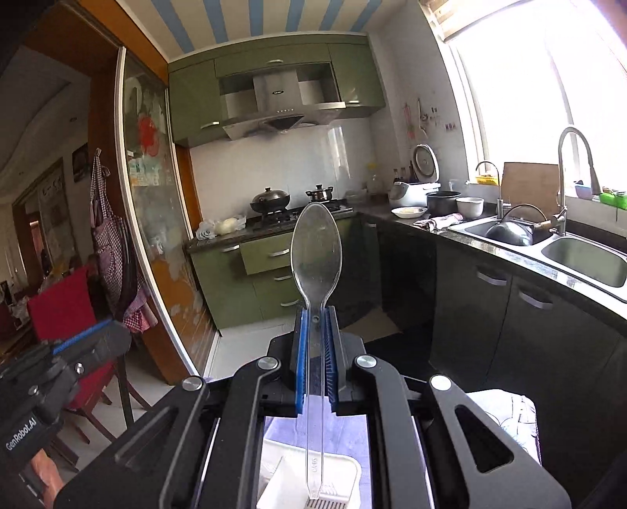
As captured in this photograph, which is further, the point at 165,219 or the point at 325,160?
the point at 325,160

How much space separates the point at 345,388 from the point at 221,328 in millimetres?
2000

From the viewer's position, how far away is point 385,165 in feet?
6.678

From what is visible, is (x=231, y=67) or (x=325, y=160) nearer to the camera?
(x=231, y=67)

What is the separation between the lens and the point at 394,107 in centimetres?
163.7

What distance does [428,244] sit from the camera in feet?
3.146

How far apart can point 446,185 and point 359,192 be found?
923mm

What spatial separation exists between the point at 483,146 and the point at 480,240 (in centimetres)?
91.0

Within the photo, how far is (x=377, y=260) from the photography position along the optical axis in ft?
5.275

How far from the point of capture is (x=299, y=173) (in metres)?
2.126

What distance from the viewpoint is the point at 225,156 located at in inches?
77.20

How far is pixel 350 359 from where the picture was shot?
0.272 feet

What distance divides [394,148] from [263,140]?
116.2 cm

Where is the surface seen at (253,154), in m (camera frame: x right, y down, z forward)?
(-0.525, -0.939, 2.004)

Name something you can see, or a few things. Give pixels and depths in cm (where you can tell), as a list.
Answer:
- red chair (66, 313)
- clear plastic spoon (316, 250)
- purple cloth (344, 435): 28.5 cm
- white basket (274, 490)

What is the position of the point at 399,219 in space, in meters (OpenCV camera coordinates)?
(0.469, -0.209, 1.223)

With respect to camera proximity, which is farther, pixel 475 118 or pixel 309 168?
pixel 309 168

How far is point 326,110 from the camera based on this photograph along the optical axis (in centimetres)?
159.9
